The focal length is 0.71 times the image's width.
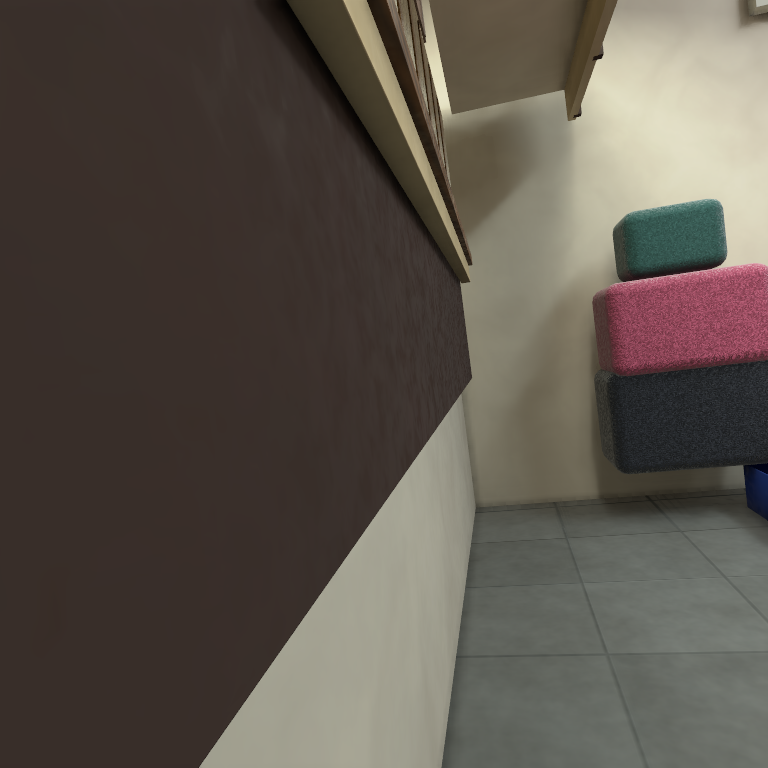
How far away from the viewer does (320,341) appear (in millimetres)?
464

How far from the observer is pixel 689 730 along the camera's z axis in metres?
1.301

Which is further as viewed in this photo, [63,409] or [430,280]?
[430,280]

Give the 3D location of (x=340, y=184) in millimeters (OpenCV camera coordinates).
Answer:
(-47, -214, 595)

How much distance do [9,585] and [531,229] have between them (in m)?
3.244

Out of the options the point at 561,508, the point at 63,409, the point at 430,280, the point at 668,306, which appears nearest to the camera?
the point at 63,409

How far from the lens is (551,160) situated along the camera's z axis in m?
3.073

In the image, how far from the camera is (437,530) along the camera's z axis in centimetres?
167.3

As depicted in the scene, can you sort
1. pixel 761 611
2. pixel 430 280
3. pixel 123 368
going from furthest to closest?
pixel 761 611, pixel 430 280, pixel 123 368

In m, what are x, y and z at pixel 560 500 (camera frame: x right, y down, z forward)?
(1.019, 0.673, 3.200)

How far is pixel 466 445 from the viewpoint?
3.178 m

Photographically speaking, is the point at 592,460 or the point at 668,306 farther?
the point at 592,460

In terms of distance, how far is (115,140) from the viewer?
0.230 meters

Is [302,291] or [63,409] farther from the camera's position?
[302,291]

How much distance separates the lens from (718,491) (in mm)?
3009

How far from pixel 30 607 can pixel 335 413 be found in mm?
325

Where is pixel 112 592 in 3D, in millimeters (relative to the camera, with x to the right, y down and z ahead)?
(-97, 74, 197)

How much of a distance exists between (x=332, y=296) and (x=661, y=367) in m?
2.395

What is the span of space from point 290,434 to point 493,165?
3.115 m

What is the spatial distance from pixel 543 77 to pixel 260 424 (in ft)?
9.570

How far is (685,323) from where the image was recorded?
2.478 metres

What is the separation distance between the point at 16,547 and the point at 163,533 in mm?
71

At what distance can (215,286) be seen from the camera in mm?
298
